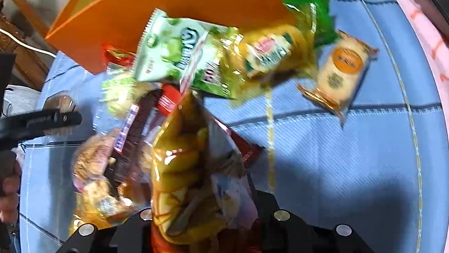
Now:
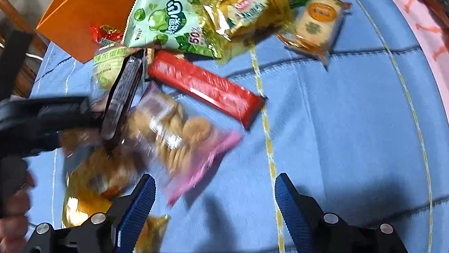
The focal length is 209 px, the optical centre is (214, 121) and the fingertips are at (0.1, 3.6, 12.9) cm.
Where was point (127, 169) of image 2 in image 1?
[136, 200]
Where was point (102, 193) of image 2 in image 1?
[110, 215]
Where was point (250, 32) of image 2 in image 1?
[268, 75]
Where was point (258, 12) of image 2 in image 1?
[279, 57]
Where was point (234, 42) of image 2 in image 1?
[250, 84]
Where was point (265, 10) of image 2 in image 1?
[287, 56]
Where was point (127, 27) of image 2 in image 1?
[138, 54]
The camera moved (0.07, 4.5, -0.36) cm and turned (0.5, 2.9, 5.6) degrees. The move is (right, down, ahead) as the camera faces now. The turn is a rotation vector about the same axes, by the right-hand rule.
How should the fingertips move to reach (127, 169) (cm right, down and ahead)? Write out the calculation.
Same point in image 1: (136, 200)
Lens distortion: too large to triangulate
Estimated depth ≈ 18.8 cm
Right of the camera ≈ -8.5 cm
Down from the camera ≈ 4.7 cm
Offset = (right, down, depth) - fingertips = (-8.5, 4.7, 18.8) - (0.1, 3.6, 12.9) = (-8.6, 1.1, 5.9) cm
Between the fingers? no
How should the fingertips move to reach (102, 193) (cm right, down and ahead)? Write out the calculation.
Same point in image 1: (110, 215)
Lens distortion: too large to triangulate
Estimated depth ≈ 18.1 cm
Right of the camera ≈ -11.4 cm
Down from the camera ≈ 7.2 cm
Offset = (right, down, depth) - fingertips = (-11.4, 7.2, 18.1) - (0.1, 3.6, 12.9) = (-11.5, 3.6, 5.2) cm
Between the fingers? no
